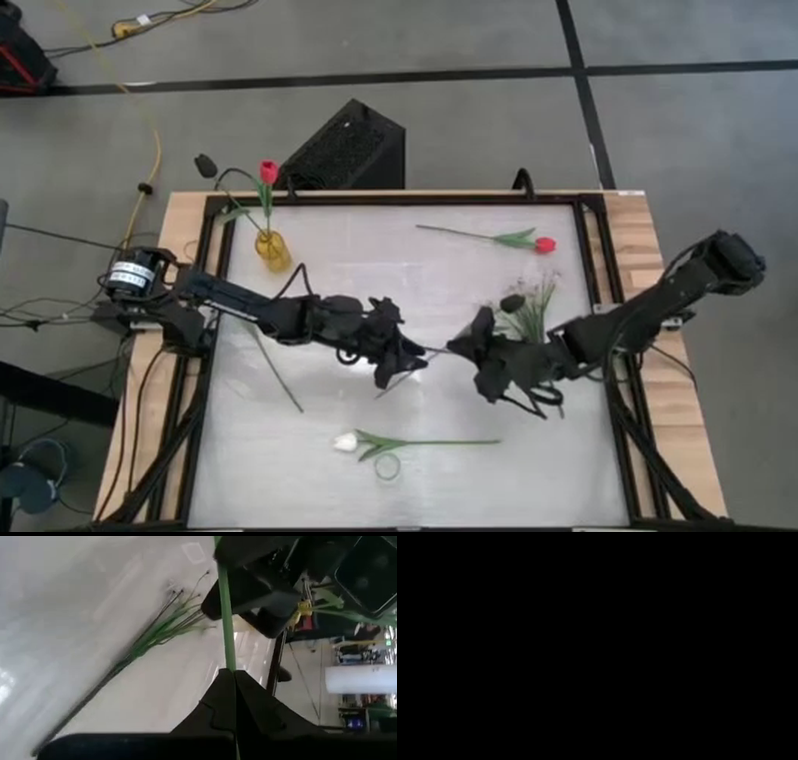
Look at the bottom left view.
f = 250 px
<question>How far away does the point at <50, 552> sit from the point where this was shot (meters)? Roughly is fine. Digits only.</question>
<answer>0.22</answer>
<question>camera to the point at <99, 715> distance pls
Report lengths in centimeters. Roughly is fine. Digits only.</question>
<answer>24</answer>
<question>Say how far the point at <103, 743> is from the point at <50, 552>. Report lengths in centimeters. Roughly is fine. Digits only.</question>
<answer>23</answer>
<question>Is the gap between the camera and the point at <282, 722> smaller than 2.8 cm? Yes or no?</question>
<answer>No.</answer>
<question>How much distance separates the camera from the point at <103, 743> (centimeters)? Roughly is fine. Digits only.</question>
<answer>3</answer>
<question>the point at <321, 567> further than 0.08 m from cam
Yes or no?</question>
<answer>Yes.</answer>
